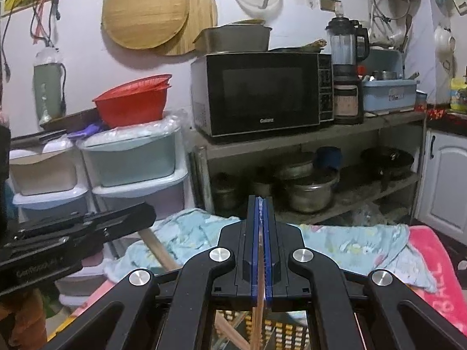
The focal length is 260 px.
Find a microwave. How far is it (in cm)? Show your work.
Location: (242, 94)
Opposite edges: (260, 52), (263, 131)
Apparent size = √((263 − 260)² + (131 − 52)²) = 79 px
Real size ≈ 25.7 cm
Depth = focal length × real size / apparent size = 260 × 25.7 / 79 = 84.6 cm
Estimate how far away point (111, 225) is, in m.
0.134
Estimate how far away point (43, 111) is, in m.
0.773
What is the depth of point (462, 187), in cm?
101.0
